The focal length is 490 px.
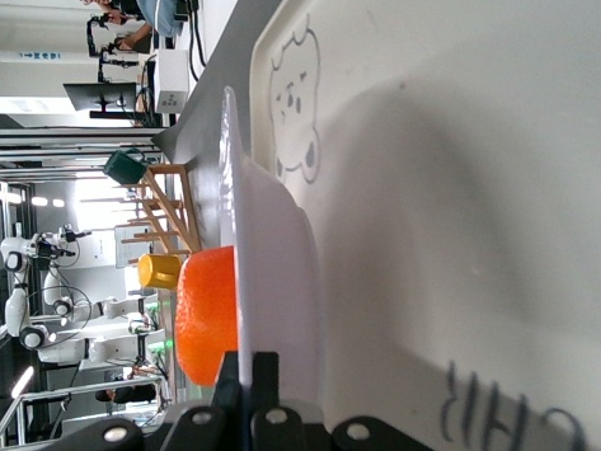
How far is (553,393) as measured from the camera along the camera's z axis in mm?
129

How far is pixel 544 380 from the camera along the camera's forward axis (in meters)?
0.13

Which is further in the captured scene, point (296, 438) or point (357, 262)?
point (357, 262)

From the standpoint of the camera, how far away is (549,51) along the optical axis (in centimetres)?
12.4

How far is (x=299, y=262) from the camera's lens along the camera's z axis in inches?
7.14

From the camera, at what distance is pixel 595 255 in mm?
116

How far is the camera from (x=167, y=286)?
3.167 ft

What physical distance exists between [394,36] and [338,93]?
60mm

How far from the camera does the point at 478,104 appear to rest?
15.1 cm

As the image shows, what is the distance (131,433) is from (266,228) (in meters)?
0.09

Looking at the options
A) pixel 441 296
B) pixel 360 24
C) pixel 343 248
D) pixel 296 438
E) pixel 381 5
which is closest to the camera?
pixel 296 438

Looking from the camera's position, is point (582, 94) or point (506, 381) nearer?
point (582, 94)

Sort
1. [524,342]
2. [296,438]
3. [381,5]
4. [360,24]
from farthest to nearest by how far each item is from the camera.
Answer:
[360,24], [381,5], [524,342], [296,438]

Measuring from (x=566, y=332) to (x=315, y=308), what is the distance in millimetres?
82

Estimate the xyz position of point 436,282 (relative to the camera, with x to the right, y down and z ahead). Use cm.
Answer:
(4.8, 2.0, 17.8)

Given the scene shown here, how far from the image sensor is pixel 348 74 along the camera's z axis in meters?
0.24

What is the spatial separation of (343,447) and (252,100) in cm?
33.4

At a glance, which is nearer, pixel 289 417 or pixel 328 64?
pixel 289 417

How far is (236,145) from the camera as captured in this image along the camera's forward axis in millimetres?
188

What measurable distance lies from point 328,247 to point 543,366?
153 millimetres

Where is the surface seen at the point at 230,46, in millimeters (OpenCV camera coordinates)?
(-79, -202, 544)

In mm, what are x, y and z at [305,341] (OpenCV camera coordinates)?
(2, 41, 175)

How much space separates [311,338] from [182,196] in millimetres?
934
